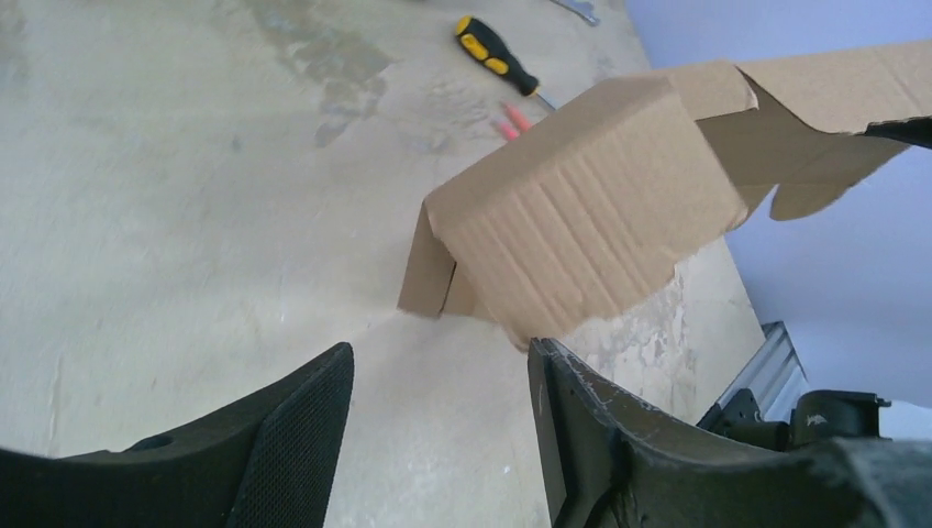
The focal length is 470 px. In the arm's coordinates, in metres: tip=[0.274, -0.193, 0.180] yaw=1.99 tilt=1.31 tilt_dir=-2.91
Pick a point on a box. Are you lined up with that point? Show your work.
Box: pixel (561, 226)
Where the gripper would land if lowered vertically: (291, 402)
Gap right in the picture ≈ 0.020 m
Gap up in the picture ≈ 0.034 m
Picture right, in the arm's axes = (cos(yaw), sin(yaw)) = (cos(1.99), sin(1.99)) = (-0.407, 0.913)
Picture up, in the arm's axes = (-sin(yaw), cos(yaw)) = (-0.913, -0.407)
Move = gap right × picture right + gap up × picture up = 0.020 × (-0.407, 0.913) + 0.034 × (-0.913, -0.407) = (-0.039, 0.004) m
Goal = tip + move = (0.274, -0.193) + (-0.039, 0.004) = (0.235, -0.189) m
Length of the move = √((-0.039)² + 0.004²) = 0.039 m
Lined up (within 0.02 m)? 0.039 ≥ 0.02, so no
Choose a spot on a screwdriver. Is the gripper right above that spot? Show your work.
Screwdriver: pixel (480, 41)
Where the gripper would land if lowered vertically: (291, 402)
Gap right in the picture ≈ 0.111 m
Gap up in the picture ≈ 0.328 m
Picture right, in the arm's axes = (cos(yaw), sin(yaw)) = (cos(1.99), sin(1.99)) = (-0.407, 0.913)
Picture up, in the arm's axes = (-sin(yaw), cos(yaw)) = (-0.913, -0.407)
Move = gap right × picture right + gap up × picture up = 0.111 × (-0.407, 0.913) + 0.328 × (-0.913, -0.407) = (-0.345, -0.032) m
Goal = tip + move = (0.274, -0.193) + (-0.345, -0.032) = (-0.071, -0.225) m
Length of the move = √((-0.345)² + (-0.032)²) = 0.346 m
Lined up (within 0.02 m)? 0.346 ≥ 0.02, so no
